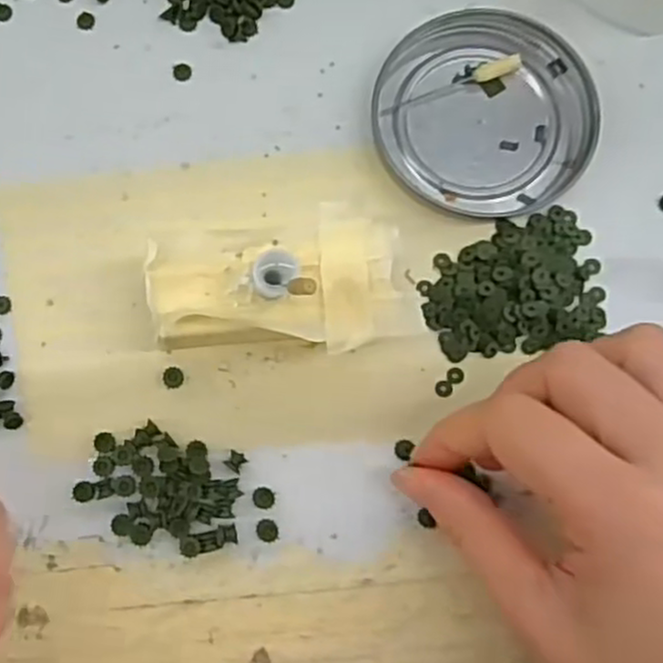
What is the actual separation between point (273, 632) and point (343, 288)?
12.2cm

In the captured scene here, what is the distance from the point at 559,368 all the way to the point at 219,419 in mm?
110

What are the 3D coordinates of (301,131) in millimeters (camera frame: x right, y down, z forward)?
(-15, -77, 287)

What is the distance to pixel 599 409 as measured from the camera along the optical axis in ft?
0.76

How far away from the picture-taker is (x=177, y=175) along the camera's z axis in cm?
27.6

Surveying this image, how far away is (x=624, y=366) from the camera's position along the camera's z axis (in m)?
0.24

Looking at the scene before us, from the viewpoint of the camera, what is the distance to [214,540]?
0.837 ft

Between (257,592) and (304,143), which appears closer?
(257,592)

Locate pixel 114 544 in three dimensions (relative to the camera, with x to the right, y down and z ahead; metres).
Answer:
(-0.080, 0.077, 0.252)

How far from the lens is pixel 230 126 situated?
283 mm

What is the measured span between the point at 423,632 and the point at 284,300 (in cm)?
12.5

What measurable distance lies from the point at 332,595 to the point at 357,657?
2.2 centimetres

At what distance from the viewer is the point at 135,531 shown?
0.25 meters

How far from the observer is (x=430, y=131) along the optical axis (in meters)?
0.30

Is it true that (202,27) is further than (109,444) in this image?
Yes

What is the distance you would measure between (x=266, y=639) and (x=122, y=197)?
6.66 inches

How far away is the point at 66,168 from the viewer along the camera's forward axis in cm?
26.9

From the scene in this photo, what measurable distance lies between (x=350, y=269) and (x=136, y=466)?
3.98 inches

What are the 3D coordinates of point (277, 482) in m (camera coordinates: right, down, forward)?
(-0.023, 0.054, 0.267)

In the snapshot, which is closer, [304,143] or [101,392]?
[101,392]

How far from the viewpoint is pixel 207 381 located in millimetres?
267
